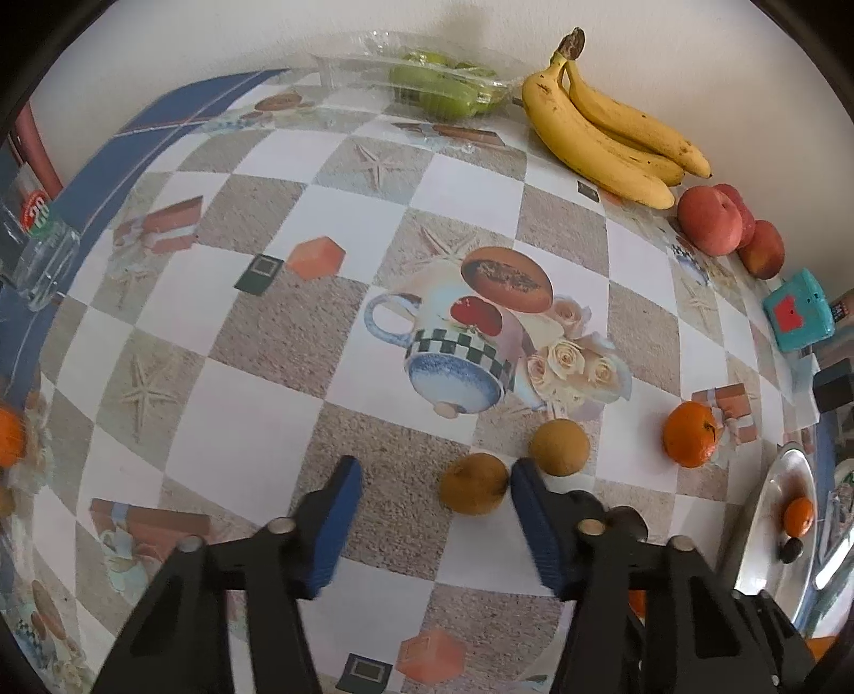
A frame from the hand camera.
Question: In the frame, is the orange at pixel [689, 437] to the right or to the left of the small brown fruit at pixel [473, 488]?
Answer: right

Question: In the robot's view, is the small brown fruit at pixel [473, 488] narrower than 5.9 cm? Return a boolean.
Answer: True

